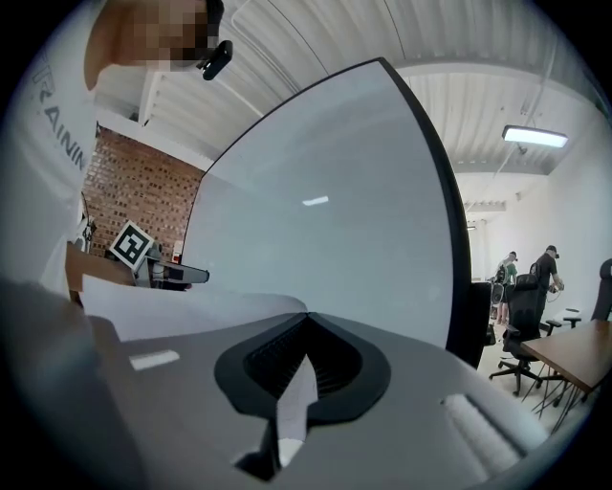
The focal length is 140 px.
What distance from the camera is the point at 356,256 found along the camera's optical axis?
0.170 metres

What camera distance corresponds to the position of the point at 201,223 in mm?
595

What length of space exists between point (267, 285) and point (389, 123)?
0.340 m

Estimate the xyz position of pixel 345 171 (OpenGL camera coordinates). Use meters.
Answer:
(0.059, 0.108, -0.202)

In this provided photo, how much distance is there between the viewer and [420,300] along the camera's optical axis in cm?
12.0

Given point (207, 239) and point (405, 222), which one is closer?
point (405, 222)

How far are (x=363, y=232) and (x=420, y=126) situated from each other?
0.600ft

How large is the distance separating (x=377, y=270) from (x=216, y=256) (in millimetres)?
439

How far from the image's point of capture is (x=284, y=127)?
34.4cm

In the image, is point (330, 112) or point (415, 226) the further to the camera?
point (330, 112)

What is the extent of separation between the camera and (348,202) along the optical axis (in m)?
0.190

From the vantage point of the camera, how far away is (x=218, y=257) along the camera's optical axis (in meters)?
0.394

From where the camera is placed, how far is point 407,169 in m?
0.149

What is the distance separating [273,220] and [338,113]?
265mm

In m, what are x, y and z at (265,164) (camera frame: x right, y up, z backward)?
(-0.111, 0.209, -0.348)

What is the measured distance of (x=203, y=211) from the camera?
0.623 metres
